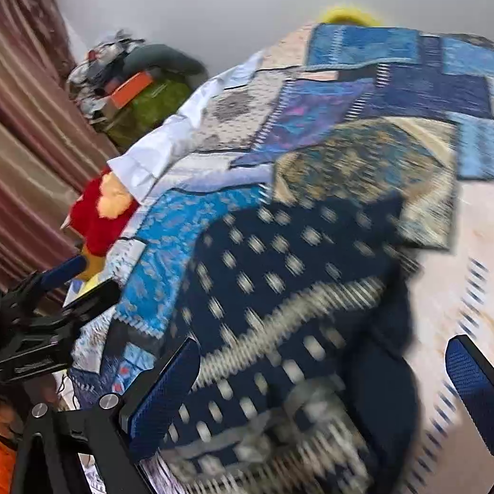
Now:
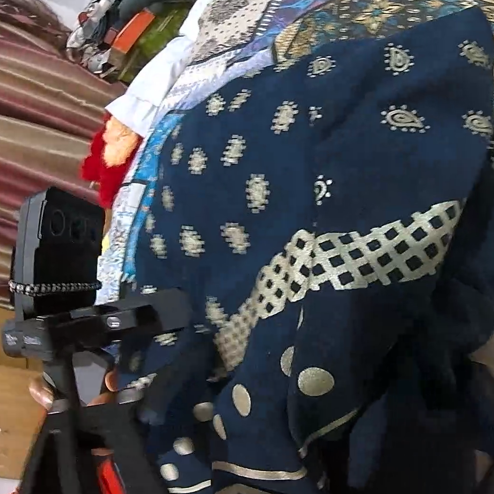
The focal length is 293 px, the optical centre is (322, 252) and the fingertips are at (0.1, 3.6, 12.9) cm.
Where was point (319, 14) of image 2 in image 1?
[312, 152]
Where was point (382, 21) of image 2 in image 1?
[352, 171]
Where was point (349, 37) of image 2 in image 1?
[330, 177]
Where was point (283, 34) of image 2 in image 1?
[283, 159]
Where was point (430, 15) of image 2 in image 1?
[381, 172]
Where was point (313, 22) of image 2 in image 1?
[307, 157]
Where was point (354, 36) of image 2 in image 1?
[333, 177]
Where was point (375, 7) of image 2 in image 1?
[349, 159]
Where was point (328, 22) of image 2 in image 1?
[317, 161]
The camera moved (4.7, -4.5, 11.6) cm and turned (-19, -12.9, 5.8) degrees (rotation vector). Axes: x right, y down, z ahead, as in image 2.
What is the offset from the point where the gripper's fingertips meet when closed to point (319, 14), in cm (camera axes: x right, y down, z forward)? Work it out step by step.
In image 1: (312, 152)
Lens distortion: significant, but it mostly cancels in the depth
With the camera's turn undone = (312, 152) rotated by (19, 12.9, -5.8) degrees = (366, 20)
Disparity in x = 366 − 319 = 47 px
Pixels from centre = 366 − 322 = 44 px
Depth = (focal length × move right − pixels from centre × move ahead) ÷ disparity = (293 × 4.7 − 44 × 11.6) ÷ 47 = (1377.1 − 510.4) ÷ 47 = 866.7 ÷ 47 = 18.4 cm
Right of the camera ≈ -0.2 cm
Down from the camera ≈ -19.9 cm
Offset = (right, down, depth) − fingertips = (-0.2, -19.9, 18.4) − (0.1, 3.6, 12.9) = (-0.3, -23.5, 5.5) cm
Between the fingers? no
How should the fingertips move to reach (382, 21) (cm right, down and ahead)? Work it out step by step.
In image 1: (352, 171)
Lens distortion: too large to triangulate
Estimated depth ≈ 14.5 cm
Right of the camera ≈ 4.0 cm
Down from the camera ≈ -15.2 cm
Offset = (right, down, depth) − fingertips = (4.0, -15.2, 14.5) − (0.1, 3.6, 12.9) = (3.9, -18.8, 1.6) cm
Between the fingers? no
